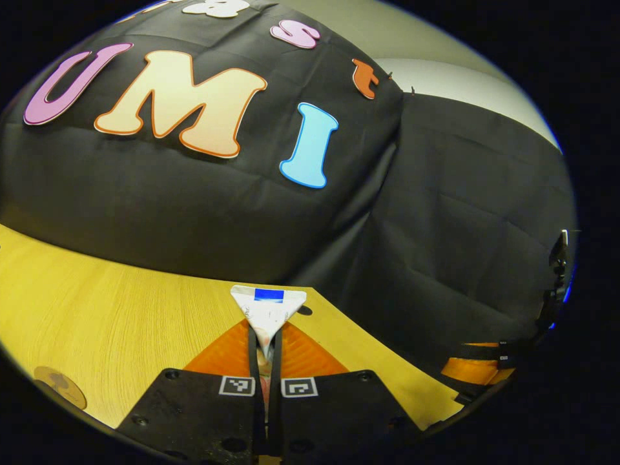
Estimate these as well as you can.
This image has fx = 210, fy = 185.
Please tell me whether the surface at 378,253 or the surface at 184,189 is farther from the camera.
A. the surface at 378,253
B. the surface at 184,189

A

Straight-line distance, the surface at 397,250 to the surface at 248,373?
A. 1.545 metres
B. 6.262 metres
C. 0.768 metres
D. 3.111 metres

C

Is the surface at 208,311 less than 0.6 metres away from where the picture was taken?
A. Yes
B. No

A

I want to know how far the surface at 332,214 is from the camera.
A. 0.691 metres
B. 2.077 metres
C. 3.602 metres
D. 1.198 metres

A

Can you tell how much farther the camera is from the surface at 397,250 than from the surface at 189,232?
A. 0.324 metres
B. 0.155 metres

A

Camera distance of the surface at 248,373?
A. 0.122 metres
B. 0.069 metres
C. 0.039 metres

B

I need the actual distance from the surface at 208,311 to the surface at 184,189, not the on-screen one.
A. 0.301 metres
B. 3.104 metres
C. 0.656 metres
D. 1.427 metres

A

